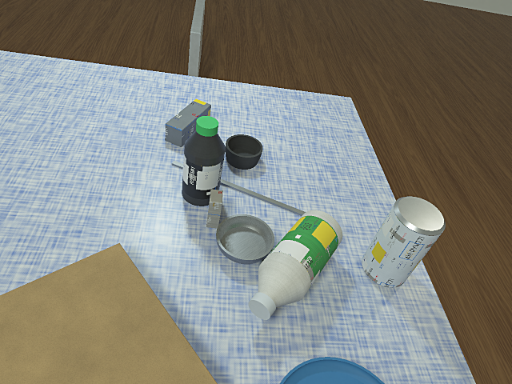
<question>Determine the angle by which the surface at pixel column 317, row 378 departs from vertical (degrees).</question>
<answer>90°.</answer>
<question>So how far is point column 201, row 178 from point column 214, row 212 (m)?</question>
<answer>0.053 m.</answer>
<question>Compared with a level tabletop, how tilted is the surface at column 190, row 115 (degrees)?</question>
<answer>1°.</answer>
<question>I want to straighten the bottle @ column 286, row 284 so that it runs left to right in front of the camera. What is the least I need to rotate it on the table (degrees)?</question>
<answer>56°.</answer>
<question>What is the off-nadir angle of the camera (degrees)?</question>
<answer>47°.</answer>
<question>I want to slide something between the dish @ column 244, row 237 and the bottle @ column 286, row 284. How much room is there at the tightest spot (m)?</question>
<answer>0.006 m.</answer>
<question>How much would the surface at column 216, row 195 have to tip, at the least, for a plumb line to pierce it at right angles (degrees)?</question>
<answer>0°.</answer>
